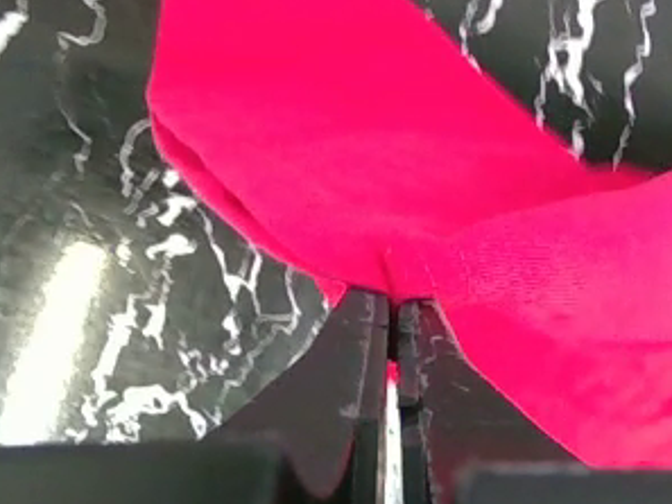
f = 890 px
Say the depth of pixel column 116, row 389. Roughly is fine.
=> The camera sees pixel column 116, row 389 at a depth of 18 inches.
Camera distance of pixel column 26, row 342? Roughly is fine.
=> The range from the camera to pixel column 26, row 342 is 18 inches.
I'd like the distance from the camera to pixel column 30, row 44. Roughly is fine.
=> Pixel column 30, row 44 sits 18 inches from the camera.
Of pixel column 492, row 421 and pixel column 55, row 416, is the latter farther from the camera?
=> Yes
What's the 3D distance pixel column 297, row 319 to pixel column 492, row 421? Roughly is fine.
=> The 3D distance between pixel column 297, row 319 and pixel column 492, row 421 comes to 14 inches.
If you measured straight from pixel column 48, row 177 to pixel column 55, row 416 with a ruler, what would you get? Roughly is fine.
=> A straight line from pixel column 48, row 177 to pixel column 55, row 416 would be 5 inches long.
